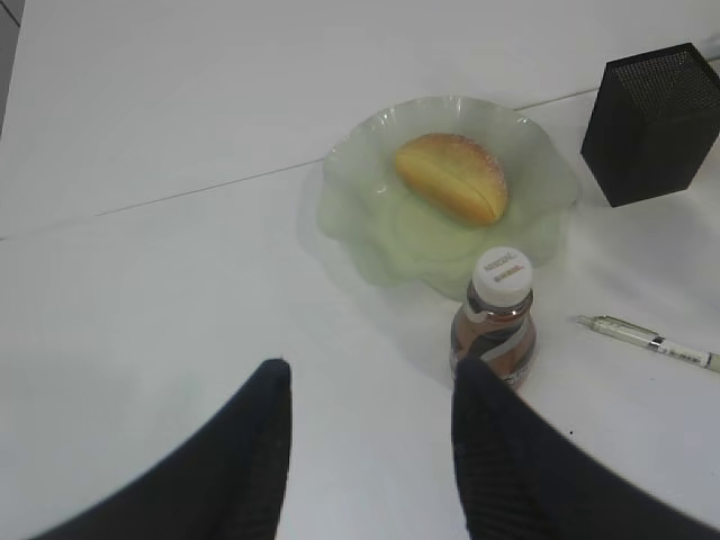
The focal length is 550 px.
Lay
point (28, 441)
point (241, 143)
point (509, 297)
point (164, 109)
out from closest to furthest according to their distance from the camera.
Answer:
point (509, 297) → point (28, 441) → point (241, 143) → point (164, 109)

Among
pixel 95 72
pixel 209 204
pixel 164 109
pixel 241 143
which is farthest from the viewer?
pixel 95 72

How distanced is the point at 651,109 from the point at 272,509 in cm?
43.1

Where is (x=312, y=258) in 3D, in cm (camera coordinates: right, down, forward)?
(-4.6, 0.6, 51.6)

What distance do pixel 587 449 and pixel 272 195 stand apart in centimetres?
36.0

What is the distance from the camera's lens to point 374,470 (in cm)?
41.1

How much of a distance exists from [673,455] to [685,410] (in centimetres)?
3.5

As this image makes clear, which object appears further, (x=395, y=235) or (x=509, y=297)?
(x=395, y=235)

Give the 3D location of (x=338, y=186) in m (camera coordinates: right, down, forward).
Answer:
(-0.021, -0.060, 0.505)

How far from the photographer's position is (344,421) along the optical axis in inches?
17.03

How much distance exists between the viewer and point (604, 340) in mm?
441

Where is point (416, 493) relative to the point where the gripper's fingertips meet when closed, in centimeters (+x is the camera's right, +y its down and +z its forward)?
(3.7, 14.1, 27.9)

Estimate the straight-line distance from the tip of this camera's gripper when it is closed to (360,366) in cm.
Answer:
34.0

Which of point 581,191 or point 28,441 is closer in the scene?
point 28,441

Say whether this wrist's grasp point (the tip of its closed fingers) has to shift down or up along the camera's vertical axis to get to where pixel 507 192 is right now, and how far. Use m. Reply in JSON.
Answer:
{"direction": "up", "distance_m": 0.083}

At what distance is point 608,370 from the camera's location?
16.88 inches

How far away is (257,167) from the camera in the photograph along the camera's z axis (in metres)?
0.58

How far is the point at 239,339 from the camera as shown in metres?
0.48

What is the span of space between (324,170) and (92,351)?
26.1cm

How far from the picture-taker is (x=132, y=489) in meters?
0.07

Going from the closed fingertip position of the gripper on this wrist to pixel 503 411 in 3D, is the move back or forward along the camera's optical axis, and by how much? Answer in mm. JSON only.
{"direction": "back", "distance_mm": 27}

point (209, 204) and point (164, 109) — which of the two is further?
point (164, 109)

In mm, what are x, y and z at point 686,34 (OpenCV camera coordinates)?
(353, -236, 605)

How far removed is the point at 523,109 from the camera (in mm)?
580

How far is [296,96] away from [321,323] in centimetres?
28.9

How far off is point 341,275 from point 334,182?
0.277 feet

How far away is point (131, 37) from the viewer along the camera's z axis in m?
0.73
